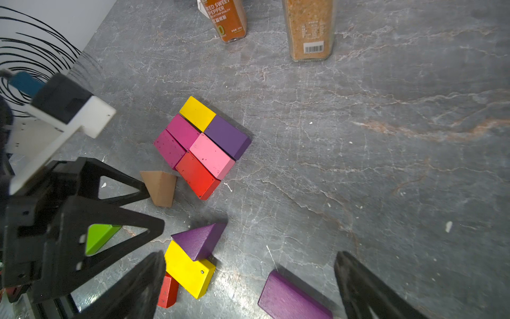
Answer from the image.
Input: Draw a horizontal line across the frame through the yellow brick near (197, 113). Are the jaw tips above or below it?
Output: below
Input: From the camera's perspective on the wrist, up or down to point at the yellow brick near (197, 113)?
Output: up
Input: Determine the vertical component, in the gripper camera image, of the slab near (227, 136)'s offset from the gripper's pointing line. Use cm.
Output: up by 1.0
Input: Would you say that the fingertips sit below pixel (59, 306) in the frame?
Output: no
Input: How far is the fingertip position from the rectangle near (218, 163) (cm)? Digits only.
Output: 13.8
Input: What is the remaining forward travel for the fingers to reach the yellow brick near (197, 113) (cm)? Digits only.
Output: 19.1
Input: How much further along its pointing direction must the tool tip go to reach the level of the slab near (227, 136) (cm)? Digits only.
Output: 15.2
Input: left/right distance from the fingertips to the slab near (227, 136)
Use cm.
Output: left by 3.0
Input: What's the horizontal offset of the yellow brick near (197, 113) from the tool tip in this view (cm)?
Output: left by 7.7
